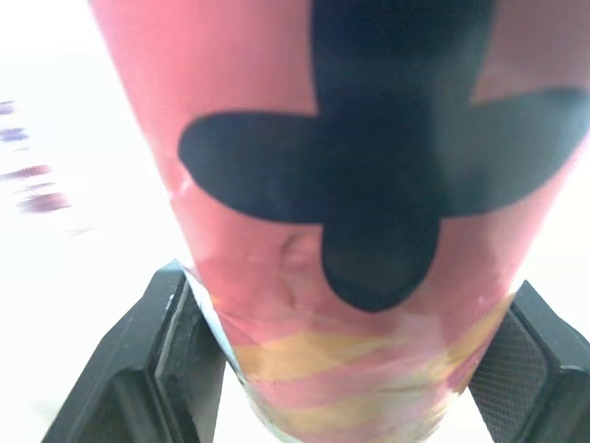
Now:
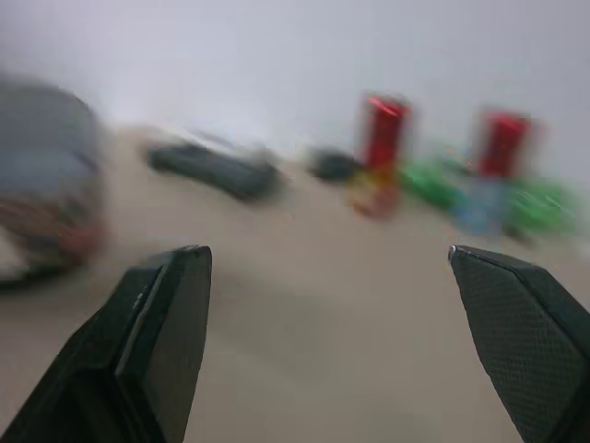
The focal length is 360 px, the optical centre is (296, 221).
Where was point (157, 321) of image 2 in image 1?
on the gripper
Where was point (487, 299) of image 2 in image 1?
on the gripper
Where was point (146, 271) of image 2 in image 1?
on the gripper
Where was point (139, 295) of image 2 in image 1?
on the gripper
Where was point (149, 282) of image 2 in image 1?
on the gripper
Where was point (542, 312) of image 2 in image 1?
on the gripper
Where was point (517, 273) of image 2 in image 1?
on the gripper
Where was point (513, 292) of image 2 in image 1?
on the gripper
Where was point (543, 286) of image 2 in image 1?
on the gripper
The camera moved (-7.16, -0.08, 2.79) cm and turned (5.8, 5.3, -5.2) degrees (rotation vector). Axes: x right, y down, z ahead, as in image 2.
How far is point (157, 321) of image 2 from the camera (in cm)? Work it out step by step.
Same point in image 1: it moves with the camera, so can't triangulate
Depth by eye ≈ 6.1 cm
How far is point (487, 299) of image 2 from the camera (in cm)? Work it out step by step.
Same point in image 1: it moves with the camera, so can't triangulate
Depth by eye ≈ 8.4 cm
